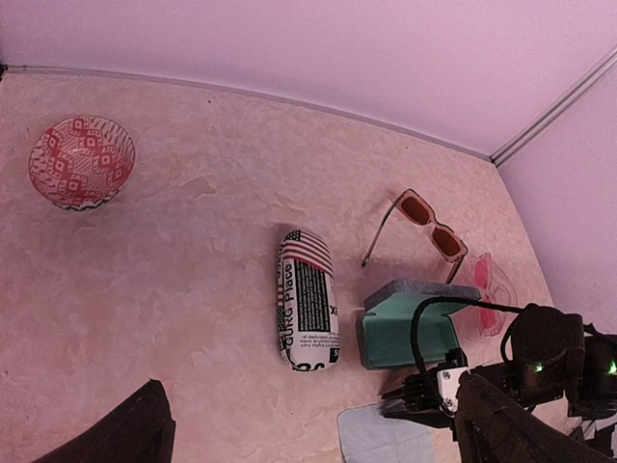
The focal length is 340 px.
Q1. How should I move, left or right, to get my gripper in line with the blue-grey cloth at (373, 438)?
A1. Right

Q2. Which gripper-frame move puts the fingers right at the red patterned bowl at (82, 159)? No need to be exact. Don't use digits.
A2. Left by twenty-six centimetres / up by two centimetres / forward by twenty-seven centimetres

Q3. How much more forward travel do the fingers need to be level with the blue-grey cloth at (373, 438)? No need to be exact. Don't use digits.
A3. Fourteen centimetres

